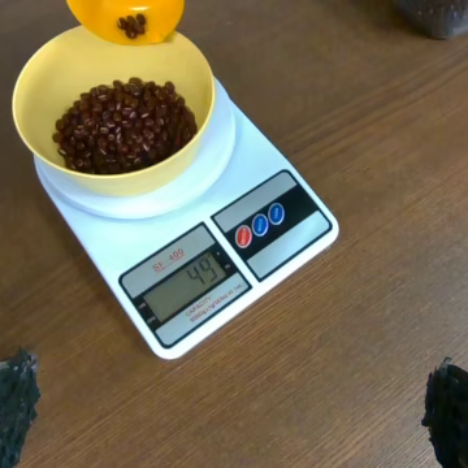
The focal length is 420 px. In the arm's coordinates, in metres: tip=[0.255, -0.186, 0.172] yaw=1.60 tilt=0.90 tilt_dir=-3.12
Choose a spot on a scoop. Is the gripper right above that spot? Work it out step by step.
Scoop: pixel (105, 30)
Going straight down, the gripper lands at: (230, 417)
Gap right in the picture ≈ -0.076 m
Gap up in the picture ≈ 0.199 m
Picture right, in the arm's axes = (cos(yaw), sin(yaw)) = (cos(1.60), sin(1.60)) = (-0.029, 1.000)
Picture up, in the arm's axes = (-sin(yaw), cos(yaw)) = (-1.000, -0.029)
Move = gap right * picture right + gap up * picture up = -0.076 * (-0.029, 1.000) + 0.199 * (-1.000, -0.029) = (-0.197, -0.082) m
New position = tip + move = (0.255, -0.186) + (-0.197, -0.082) = (0.058, -0.268) m
Distance to move = sqrt((-0.197)^2 + (-0.082)^2) = 0.213 m
Lined up (within 0.02 m)? 0.213 >= 0.02, so no
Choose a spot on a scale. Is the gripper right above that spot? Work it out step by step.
Scale: pixel (195, 245)
Going straight down, the gripper lands at: (230, 417)
Gap right in the picture ≈ -0.025 m
Gap up in the picture ≈ 0.105 m
Picture right, in the arm's axes = (cos(yaw), sin(yaw)) = (cos(1.60), sin(1.60)) = (-0.029, 1.000)
Picture up, in the arm's axes = (-sin(yaw), cos(yaw)) = (-1.000, -0.029)
Move = gap right * picture right + gap up * picture up = -0.025 * (-0.029, 1.000) + 0.105 * (-1.000, -0.029) = (-0.104, -0.028) m
New position = tip + move = (0.255, -0.186) + (-0.104, -0.028) = (0.151, -0.214) m
Distance to move = sqrt((-0.104)^2 + (-0.028)^2) = 0.108 m
Lined up (within 0.02 m)? 0.108 >= 0.02, so no
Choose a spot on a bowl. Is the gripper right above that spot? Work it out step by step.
Bowl: pixel (77, 63)
Going straight down, the gripper lands at: (230, 417)
Gap right in the picture ≈ -0.107 m
Gap up in the picture ≈ 0.213 m
Picture right, in the arm's axes = (cos(yaw), sin(yaw)) = (cos(1.60), sin(1.60)) = (-0.029, 1.000)
Picture up, in the arm's axes = (-sin(yaw), cos(yaw)) = (-1.000, -0.029)
Move = gap right * picture right + gap up * picture up = -0.107 * (-0.029, 1.000) + 0.213 * (-1.000, -0.029) = (-0.210, -0.113) m
New position = tip + move = (0.255, -0.186) + (-0.210, -0.113) = (0.045, -0.299) m
Distance to move = sqrt((-0.210)^2 + (-0.113)^2) = 0.238 m
Lined up (within 0.02 m)? 0.238 >= 0.02, so no
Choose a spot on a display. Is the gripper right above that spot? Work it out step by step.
Display: pixel (202, 273)
Going straight down, the gripper lands at: (230, 417)
Gap right in the picture ≈ -0.021 m
Gap up in the picture ≈ 0.086 m
Picture right, in the arm's axes = (cos(yaw), sin(yaw)) = (cos(1.60), sin(1.60)) = (-0.029, 1.000)
Picture up, in the arm's axes = (-sin(yaw), cos(yaw)) = (-1.000, -0.029)
Move = gap right * picture right + gap up * picture up = -0.021 * (-0.029, 1.000) + 0.086 * (-1.000, -0.029) = (-0.085, -0.023) m
New position = tip + move = (0.255, -0.186) + (-0.085, -0.023) = (0.170, -0.209) m
Distance to move = sqrt((-0.085)^2 + (-0.023)^2) = 0.088 m
Lined up (within 0.02 m)? 0.088 >= 0.02, so no
